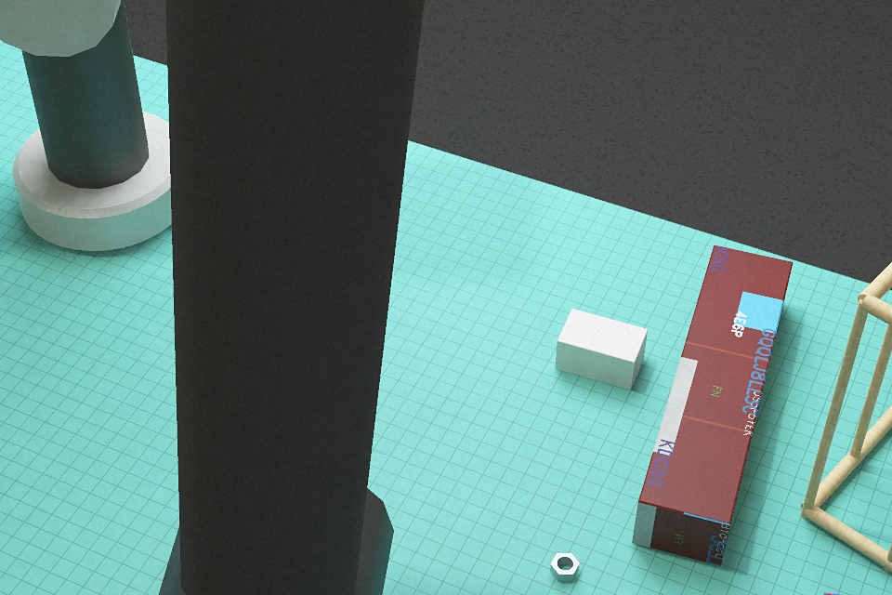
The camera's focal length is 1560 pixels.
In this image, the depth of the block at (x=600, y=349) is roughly 879 millimeters.
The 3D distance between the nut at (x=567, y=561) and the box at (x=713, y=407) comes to 115 millimeters.
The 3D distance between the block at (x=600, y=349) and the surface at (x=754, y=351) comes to 85 millimeters.
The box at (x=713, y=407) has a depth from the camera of 833 millimeters.
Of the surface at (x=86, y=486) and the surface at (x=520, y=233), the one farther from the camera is the surface at (x=520, y=233).
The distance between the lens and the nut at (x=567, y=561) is 803 millimeters.
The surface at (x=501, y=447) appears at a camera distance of 859 millimeters.
